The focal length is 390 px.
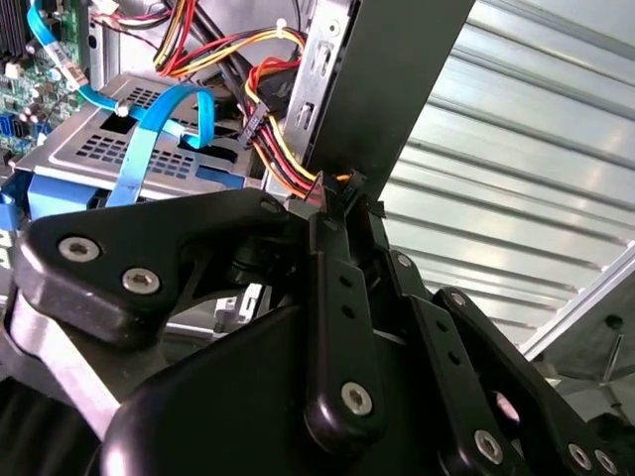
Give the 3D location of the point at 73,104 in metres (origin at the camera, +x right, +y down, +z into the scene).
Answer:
(-0.186, -0.101, 0.298)

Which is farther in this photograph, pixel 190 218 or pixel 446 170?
pixel 446 170

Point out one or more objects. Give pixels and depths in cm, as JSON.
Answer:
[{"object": "cage", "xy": [97, 149], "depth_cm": 21.5}]

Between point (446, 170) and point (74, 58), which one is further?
point (446, 170)

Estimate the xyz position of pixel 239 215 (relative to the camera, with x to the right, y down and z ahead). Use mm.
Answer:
(-20, -5, 101)

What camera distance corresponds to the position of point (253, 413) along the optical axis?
0.203 ft

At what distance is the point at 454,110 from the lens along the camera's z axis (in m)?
0.332

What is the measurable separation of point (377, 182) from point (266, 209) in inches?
2.93

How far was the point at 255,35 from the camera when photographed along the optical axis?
0.727ft

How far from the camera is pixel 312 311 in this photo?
83 millimetres

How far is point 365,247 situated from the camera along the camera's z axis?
0.436 ft

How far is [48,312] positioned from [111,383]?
0.68 inches

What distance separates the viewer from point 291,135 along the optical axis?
15.9cm

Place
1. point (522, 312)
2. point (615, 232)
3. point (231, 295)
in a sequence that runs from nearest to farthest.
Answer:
1. point (231, 295)
2. point (615, 232)
3. point (522, 312)

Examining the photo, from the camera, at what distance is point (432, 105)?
329mm

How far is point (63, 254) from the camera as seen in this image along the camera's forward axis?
6.7cm

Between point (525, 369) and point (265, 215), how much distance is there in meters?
0.078

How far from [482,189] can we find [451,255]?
8.7 centimetres
